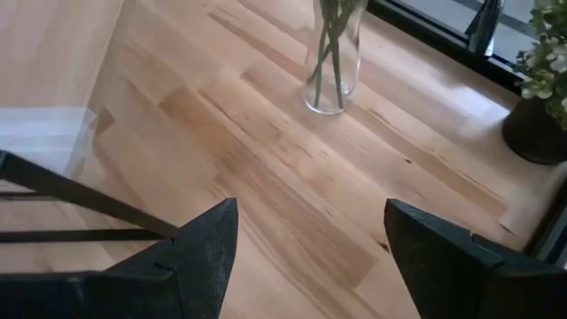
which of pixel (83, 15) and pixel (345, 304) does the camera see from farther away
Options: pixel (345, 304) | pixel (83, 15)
pixel (345, 304)
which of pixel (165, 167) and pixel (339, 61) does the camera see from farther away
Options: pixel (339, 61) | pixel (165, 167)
pixel (165, 167)
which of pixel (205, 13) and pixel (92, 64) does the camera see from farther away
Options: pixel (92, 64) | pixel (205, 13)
pixel (205, 13)
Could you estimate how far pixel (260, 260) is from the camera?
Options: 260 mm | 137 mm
260 mm
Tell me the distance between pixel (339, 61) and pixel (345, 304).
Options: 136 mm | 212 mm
212 mm
